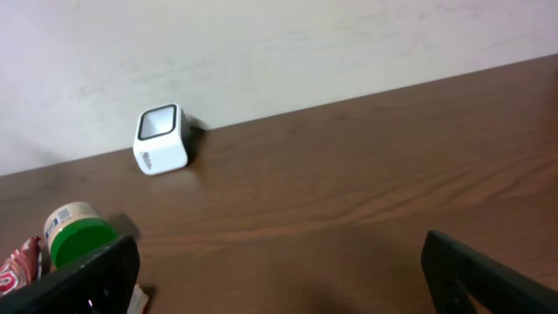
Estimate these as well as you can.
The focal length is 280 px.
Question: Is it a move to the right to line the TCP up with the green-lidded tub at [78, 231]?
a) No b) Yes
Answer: a

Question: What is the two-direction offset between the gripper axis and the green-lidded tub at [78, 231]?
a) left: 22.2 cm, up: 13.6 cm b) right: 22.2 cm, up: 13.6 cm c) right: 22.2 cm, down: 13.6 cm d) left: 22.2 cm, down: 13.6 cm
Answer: d

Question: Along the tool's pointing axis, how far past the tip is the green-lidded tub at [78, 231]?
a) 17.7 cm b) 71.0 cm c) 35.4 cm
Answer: a

